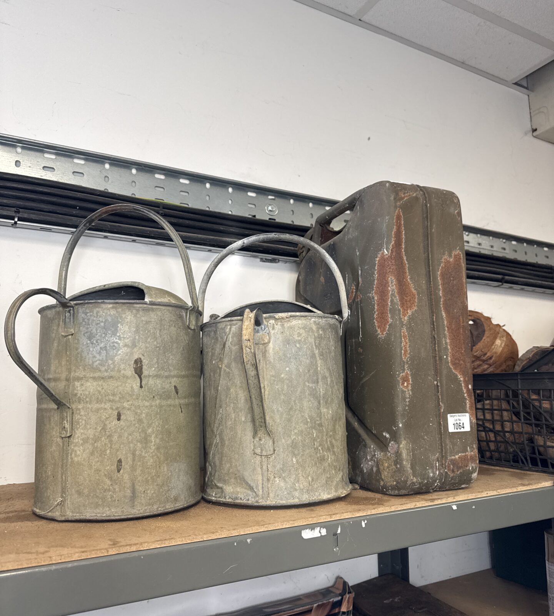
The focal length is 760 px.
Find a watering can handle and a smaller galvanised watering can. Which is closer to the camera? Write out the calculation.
Watering can handle: at (276, 239), depth ≈ 119.3 cm
Smaller galvanised watering can: at (274, 398), depth ≈ 103.7 cm
Comparison: 103.7 < 119.3
Closer: smaller galvanised watering can
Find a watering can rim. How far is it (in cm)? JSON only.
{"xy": [147, 300], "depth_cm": 102.9}
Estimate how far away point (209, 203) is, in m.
1.38
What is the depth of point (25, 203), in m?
1.19
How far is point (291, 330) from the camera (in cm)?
105.1
